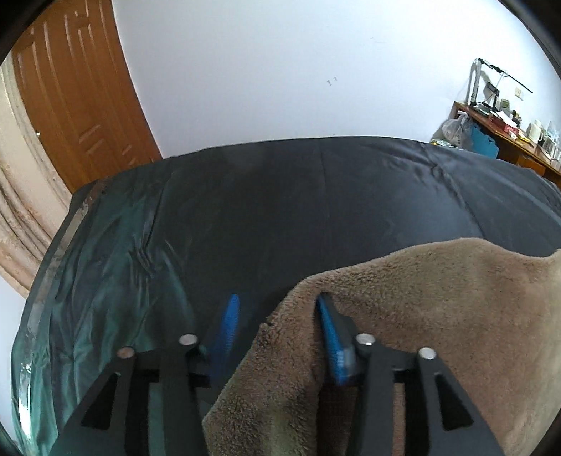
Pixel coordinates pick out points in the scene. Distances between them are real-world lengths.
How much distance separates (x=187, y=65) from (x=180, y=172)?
1.303 m

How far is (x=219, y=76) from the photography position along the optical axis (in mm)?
1142

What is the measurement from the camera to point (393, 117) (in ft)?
4.021

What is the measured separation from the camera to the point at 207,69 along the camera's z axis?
1099 mm

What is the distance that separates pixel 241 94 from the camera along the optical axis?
4.071 ft

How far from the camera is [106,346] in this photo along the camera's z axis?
0.514 ft

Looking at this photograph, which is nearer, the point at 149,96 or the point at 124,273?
the point at 124,273

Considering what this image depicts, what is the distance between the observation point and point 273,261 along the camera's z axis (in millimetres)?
215

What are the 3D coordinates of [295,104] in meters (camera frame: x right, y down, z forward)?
(0.104, -0.813, 1.278)

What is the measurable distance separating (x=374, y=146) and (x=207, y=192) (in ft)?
0.935

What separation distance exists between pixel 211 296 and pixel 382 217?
20.5 centimetres

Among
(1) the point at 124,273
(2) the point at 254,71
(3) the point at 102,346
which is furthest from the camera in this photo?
(2) the point at 254,71

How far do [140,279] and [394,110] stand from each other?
1610 mm

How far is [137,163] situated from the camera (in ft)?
3.881

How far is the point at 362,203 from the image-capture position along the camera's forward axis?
9.98 inches

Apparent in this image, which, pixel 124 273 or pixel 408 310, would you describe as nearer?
pixel 408 310

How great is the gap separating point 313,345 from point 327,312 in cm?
1.7

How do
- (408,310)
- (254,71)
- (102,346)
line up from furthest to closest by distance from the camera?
(254,71), (102,346), (408,310)

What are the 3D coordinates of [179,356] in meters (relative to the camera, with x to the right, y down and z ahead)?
(-0.033, 0.042, 0.057)

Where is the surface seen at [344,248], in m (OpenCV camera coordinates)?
(0.065, 0.021, 0.215)

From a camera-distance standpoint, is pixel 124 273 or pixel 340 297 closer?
pixel 340 297

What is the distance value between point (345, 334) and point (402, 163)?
0.319m

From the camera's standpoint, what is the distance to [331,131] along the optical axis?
139.5 cm
